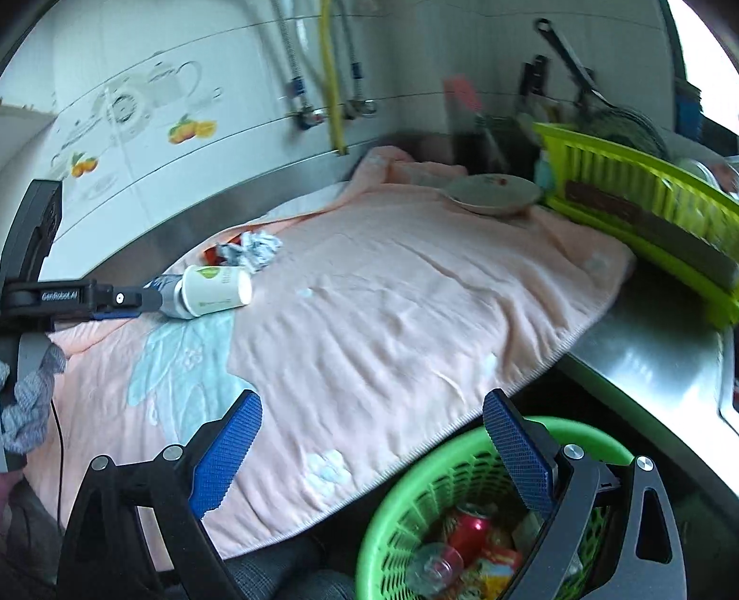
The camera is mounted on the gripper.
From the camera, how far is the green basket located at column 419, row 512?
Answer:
22.0 cm
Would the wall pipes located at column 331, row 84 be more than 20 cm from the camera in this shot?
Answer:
yep
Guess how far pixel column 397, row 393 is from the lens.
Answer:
23.3 cm
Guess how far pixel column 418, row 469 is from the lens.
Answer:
20.9 cm
